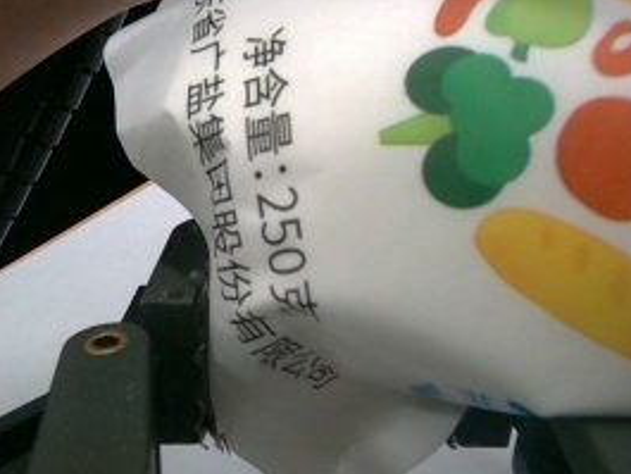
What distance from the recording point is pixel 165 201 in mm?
397

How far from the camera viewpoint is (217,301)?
7.2cm

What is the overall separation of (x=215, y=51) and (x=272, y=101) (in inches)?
0.47

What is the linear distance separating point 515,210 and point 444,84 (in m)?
0.016

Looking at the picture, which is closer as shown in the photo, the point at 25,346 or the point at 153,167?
the point at 153,167

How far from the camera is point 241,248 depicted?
0.068m

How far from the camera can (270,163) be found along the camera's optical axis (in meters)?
0.064

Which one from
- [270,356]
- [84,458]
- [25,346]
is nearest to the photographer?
[84,458]

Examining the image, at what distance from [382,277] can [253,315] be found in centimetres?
1.9

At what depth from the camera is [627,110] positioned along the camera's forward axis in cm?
5.4

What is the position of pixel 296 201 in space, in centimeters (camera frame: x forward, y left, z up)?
(6.4, 0.2, 0.4)

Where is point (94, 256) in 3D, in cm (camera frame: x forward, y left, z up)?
(35.3, 15.7, -1.4)

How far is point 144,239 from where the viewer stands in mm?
355

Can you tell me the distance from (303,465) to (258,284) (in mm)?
36

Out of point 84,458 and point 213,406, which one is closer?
point 84,458

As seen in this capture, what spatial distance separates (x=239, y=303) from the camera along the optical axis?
0.228 feet

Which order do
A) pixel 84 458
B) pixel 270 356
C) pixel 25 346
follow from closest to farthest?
1. pixel 84 458
2. pixel 270 356
3. pixel 25 346

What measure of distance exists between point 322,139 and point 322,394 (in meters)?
0.038

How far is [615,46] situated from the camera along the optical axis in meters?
0.054

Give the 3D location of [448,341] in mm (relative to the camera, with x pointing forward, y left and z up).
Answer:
(62, -15, -12)

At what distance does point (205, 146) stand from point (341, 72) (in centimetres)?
2.0

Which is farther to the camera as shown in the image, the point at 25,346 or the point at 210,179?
the point at 25,346

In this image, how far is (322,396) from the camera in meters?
0.077
